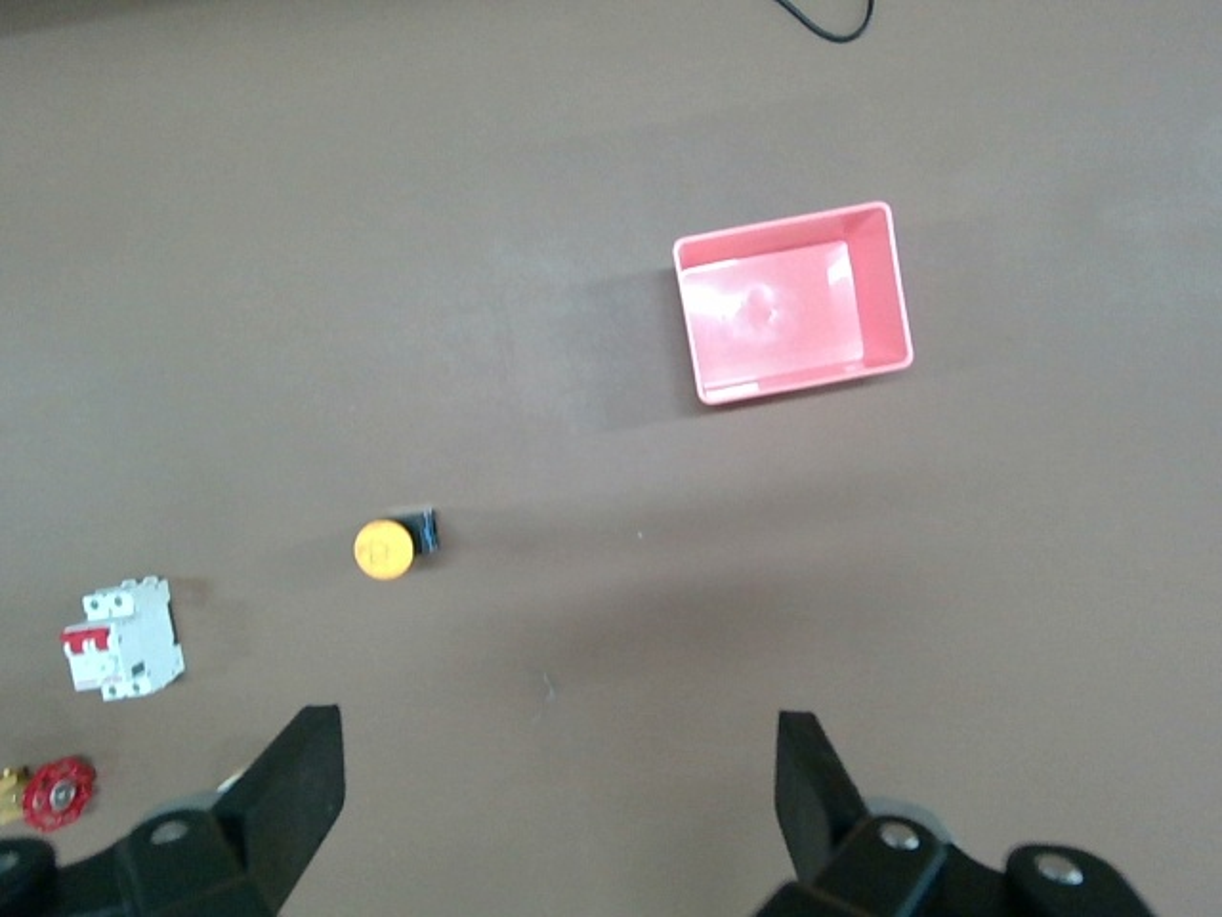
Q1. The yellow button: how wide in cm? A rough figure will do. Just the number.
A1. 4

